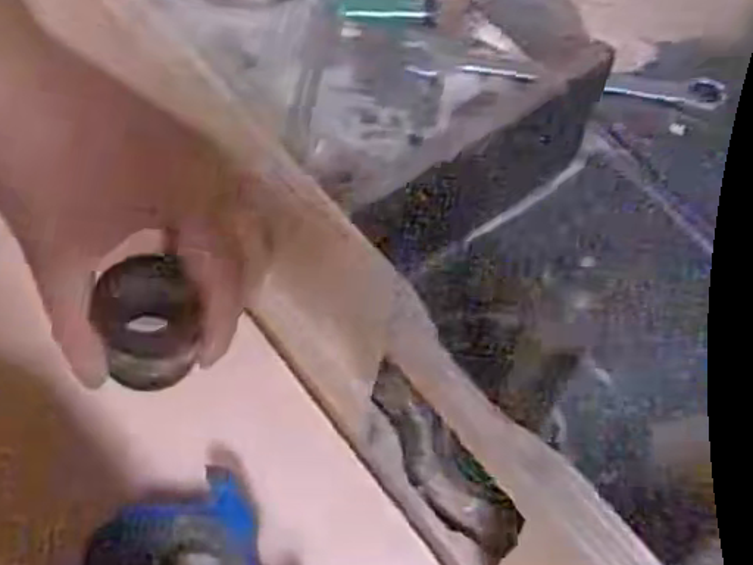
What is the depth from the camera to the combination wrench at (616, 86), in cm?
63.1
